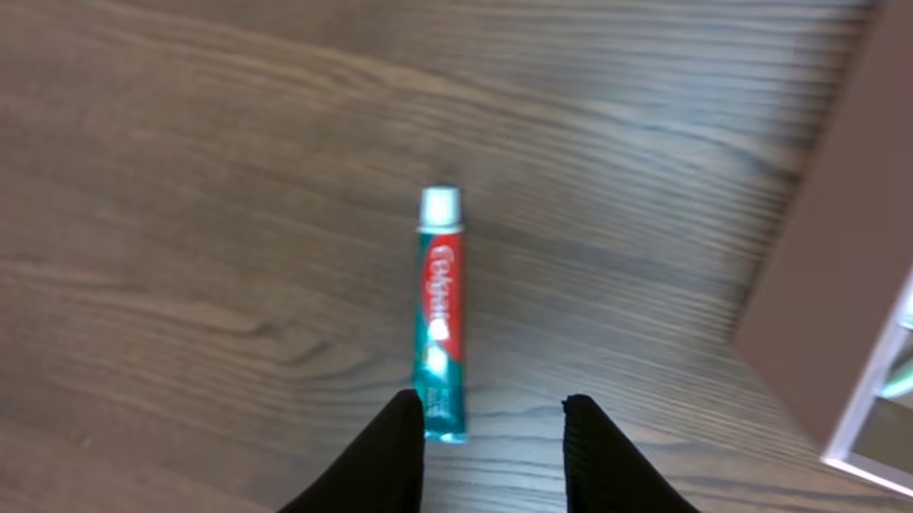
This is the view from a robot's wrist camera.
<question>Determine if the end effector, advanced 31 cm along its pointing direction, would still be short of the toothpaste tube located at (439, 327).
A: No B: Yes</question>
<answer>A</answer>
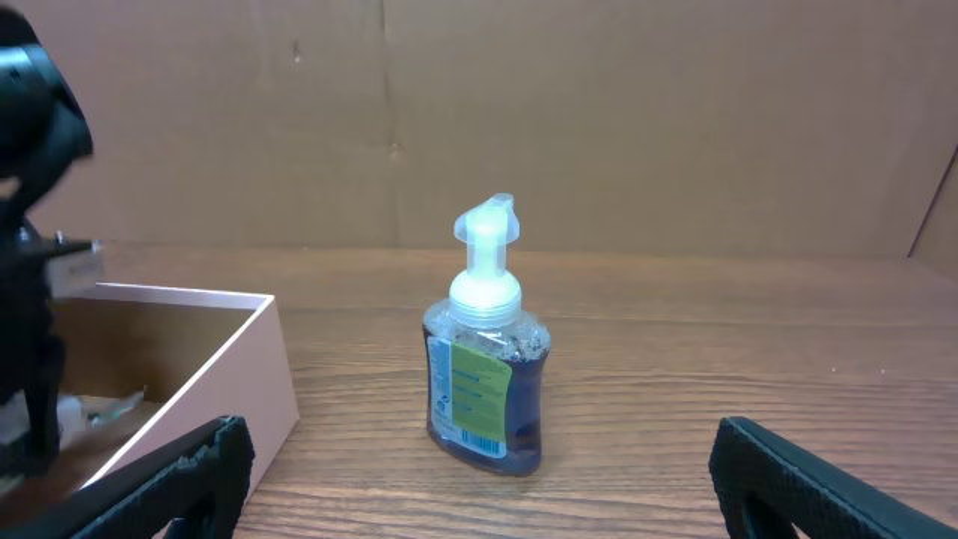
<question>Determine if the end effector, advanced 20 cm along its pointing direction, would still be short of the bottle located at (487, 339).
A: No B: Yes</question>
<answer>A</answer>
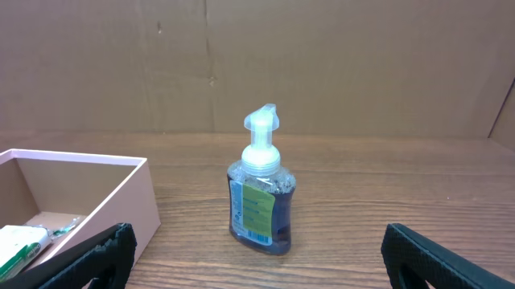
<question>Determine if the end effector, advanced 50 cm along its pointing direction, would still be short of the box located at (59, 185).
A: Yes B: No</question>
<answer>B</answer>
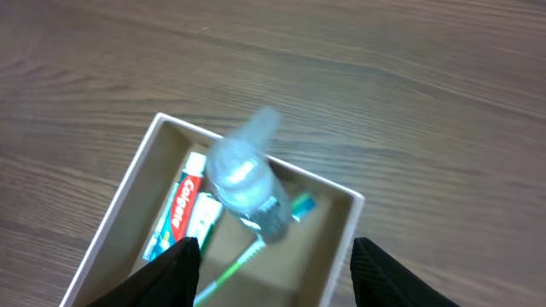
<question>Determine if the end effector, advanced 7.4 cm along its pointing direction, would still be short of the toothpaste tube located at (171, 227).
A: Yes B: No</question>
<answer>A</answer>
